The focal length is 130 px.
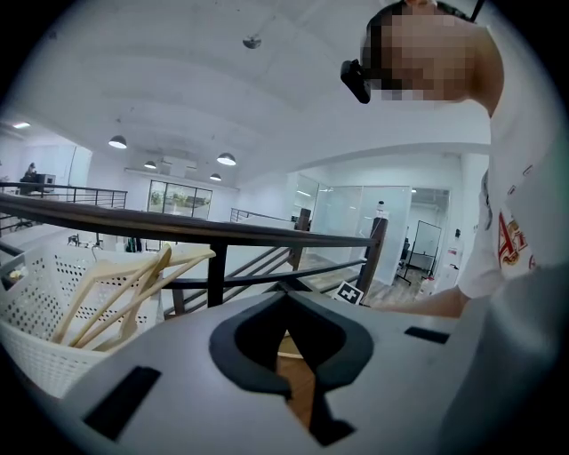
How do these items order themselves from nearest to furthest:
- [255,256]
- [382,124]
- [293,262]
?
[382,124] → [255,256] → [293,262]

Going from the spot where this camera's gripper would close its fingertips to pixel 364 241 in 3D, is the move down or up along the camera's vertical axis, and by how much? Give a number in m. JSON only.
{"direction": "down", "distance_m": 0.075}

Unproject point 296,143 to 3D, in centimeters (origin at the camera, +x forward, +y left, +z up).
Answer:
(273.3, -28.7, 187.4)

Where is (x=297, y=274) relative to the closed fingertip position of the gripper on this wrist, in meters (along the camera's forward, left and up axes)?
(0.593, -0.066, -0.204)

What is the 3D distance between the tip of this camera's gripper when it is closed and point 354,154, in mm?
2143

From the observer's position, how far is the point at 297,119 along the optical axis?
2751mm

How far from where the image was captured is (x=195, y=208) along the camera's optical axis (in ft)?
18.94

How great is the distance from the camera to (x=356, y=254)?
325.6cm

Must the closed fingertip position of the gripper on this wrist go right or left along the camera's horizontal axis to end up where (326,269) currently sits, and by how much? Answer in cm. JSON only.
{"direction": "right", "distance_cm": 28.7}

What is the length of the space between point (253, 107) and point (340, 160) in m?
2.53

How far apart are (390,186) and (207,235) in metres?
3.84

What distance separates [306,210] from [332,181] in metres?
2.19

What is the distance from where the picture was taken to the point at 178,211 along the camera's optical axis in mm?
5430

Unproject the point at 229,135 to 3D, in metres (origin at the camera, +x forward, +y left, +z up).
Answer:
(3.703, 1.744, 2.965)

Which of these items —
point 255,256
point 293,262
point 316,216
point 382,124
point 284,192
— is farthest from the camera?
point 316,216

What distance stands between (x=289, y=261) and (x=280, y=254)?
33.8 centimetres

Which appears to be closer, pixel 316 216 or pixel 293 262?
pixel 293 262

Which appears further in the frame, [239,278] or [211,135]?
[211,135]

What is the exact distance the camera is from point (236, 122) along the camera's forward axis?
3.12 m

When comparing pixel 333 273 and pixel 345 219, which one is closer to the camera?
pixel 333 273

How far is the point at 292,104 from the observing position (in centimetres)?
241.1

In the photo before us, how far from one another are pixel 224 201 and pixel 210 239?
20.956ft

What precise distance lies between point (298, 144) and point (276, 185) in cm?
138.6

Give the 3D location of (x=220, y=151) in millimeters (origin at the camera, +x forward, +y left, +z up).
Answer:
(4641, 2520, 2991)

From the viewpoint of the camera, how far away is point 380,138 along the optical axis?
4.211 feet

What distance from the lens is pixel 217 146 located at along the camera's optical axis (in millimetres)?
4272

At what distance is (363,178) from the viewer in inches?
127.52
